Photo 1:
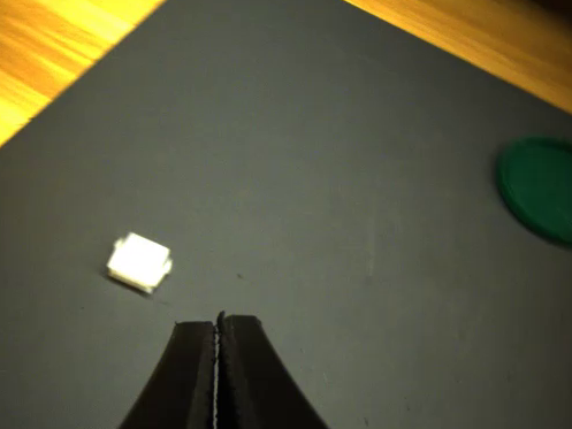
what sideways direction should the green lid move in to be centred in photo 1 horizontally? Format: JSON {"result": "left"}
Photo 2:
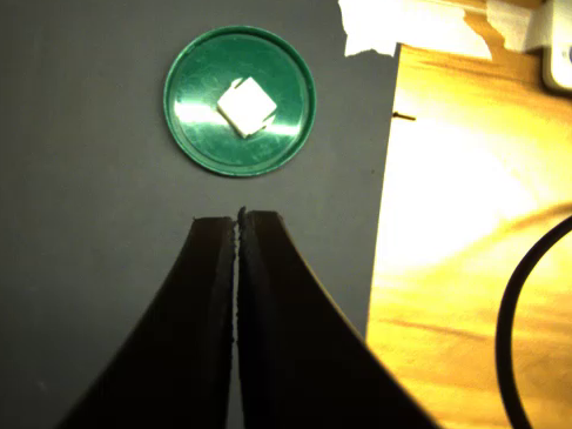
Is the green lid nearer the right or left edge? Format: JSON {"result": "left"}
